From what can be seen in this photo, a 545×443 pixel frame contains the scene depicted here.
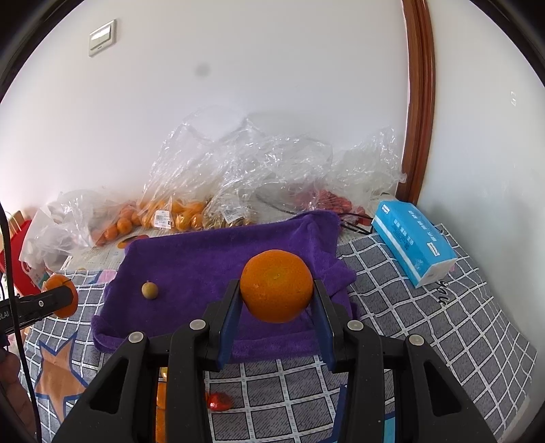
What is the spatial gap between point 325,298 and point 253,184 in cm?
29.7

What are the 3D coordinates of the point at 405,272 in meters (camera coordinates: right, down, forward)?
(0.204, 0.064, 0.282)

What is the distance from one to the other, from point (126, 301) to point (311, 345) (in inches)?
10.68

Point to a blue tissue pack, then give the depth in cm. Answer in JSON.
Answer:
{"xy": [414, 242], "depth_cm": 26.3}

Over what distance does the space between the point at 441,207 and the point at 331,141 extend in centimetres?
34.3

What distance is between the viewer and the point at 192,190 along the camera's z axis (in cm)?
40.9

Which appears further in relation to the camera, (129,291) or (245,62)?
(245,62)

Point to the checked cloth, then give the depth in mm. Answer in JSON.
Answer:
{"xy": [426, 324], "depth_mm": 207}

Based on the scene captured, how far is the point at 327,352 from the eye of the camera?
71 millimetres

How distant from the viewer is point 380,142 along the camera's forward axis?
0.389 metres

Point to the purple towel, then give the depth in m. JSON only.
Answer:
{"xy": [218, 252], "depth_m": 0.349}

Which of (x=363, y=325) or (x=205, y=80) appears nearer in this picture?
(x=363, y=325)

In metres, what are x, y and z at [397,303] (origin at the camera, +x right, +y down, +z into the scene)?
(0.164, 0.097, 0.239)

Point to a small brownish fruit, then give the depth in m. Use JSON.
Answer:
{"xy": [150, 290], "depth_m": 0.257}

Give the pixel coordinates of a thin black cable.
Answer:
[12, 273]

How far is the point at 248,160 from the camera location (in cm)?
34.5

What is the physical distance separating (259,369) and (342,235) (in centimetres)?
26.9

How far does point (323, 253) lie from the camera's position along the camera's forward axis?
0.293m

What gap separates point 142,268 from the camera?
30.6 cm

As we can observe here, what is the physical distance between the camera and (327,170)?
1.064ft

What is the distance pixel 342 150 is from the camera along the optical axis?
475 mm
